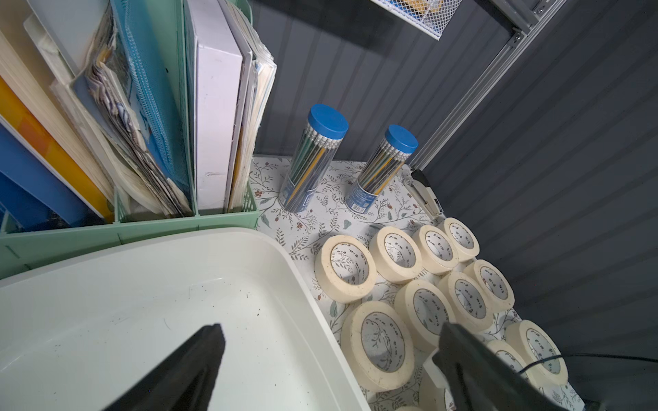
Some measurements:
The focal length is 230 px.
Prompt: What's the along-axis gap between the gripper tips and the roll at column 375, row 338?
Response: 183 mm

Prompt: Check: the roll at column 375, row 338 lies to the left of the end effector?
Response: no

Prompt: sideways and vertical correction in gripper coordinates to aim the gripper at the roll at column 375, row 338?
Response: right by 77 mm, then down by 266 mm

